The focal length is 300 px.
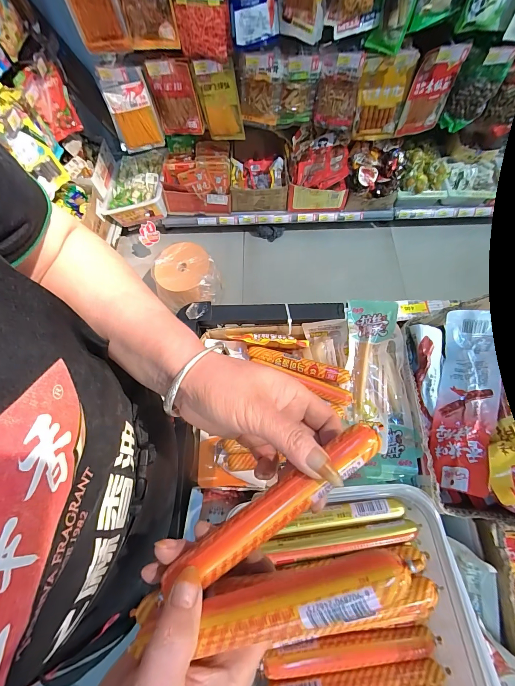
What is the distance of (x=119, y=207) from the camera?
4.545 feet

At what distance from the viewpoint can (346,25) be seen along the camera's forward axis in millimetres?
960

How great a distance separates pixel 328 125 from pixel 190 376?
4.804 feet

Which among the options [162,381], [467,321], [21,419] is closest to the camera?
[21,419]

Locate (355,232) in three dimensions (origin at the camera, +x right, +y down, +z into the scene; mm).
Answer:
(523, -587, 1608)

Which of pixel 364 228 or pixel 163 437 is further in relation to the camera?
pixel 364 228

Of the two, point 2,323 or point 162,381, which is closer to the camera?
point 2,323

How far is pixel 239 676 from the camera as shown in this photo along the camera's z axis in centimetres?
17.7

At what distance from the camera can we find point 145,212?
4.605 feet

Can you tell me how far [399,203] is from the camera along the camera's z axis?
1456 mm

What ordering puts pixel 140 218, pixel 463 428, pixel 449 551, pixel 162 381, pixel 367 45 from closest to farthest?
1. pixel 162 381
2. pixel 449 551
3. pixel 463 428
4. pixel 367 45
5. pixel 140 218

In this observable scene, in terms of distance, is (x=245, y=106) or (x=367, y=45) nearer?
(x=367, y=45)

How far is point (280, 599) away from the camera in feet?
0.53

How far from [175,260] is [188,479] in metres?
1.01

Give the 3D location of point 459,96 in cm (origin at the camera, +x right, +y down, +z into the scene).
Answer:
(76.3, -93.2, 114.4)

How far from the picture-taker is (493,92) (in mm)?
1124

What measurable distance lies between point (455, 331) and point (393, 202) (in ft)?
4.07

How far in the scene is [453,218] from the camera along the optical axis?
1.52 meters

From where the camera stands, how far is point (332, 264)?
5.652ft

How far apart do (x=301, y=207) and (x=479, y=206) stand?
86.9 centimetres

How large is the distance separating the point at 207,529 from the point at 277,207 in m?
1.48

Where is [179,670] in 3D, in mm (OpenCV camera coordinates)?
(-40, 169, 156)

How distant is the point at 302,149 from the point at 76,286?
144.8cm
